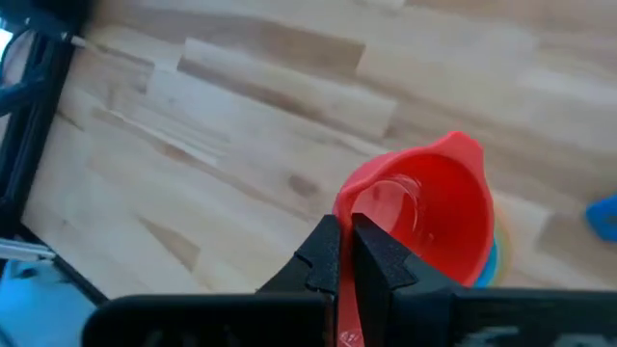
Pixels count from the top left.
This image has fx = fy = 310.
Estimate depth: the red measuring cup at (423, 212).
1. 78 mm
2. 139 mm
2.
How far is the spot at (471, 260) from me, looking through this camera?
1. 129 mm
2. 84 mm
1.
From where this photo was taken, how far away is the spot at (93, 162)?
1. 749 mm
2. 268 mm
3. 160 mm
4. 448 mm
4.
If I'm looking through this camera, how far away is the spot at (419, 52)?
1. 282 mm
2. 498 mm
1.
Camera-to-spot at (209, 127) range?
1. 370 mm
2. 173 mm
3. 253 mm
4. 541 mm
1.
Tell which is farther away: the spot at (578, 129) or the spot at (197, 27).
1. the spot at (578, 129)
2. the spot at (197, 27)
2.
